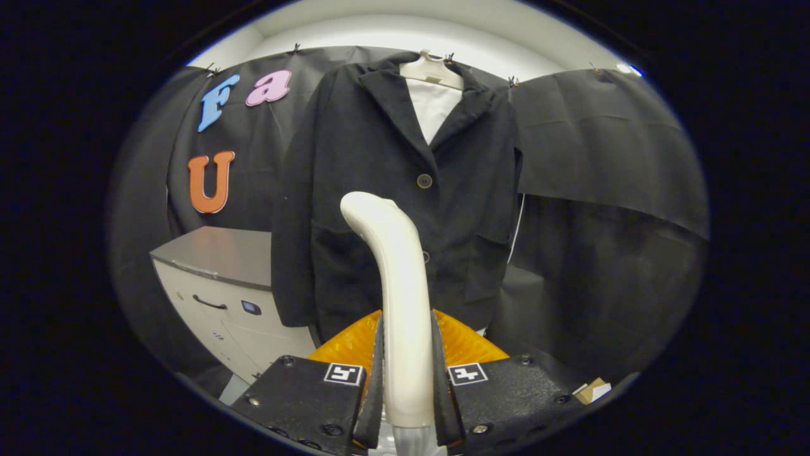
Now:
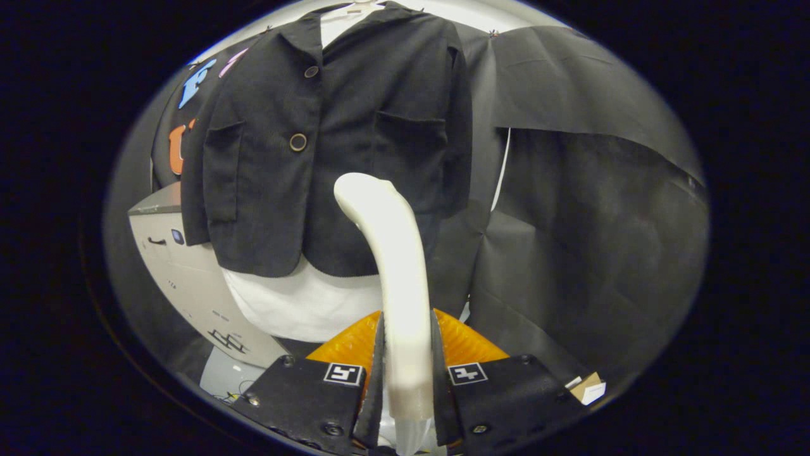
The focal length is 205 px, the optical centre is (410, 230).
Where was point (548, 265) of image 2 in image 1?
[554, 305]
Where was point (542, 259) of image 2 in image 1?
[549, 300]
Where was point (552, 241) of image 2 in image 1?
[557, 286]
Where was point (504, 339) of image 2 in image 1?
hidden
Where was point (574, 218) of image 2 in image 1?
[575, 267]
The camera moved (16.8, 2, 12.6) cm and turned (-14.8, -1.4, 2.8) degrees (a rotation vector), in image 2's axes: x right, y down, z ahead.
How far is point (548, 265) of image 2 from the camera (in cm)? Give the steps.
Same point in image 1: (554, 305)
Lens distortion: too large to triangulate
Depth by eye ~ 55.1 cm
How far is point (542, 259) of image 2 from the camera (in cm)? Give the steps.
Same point in image 1: (549, 300)
Lens distortion: too large to triangulate
Depth by eye ~ 58.0 cm
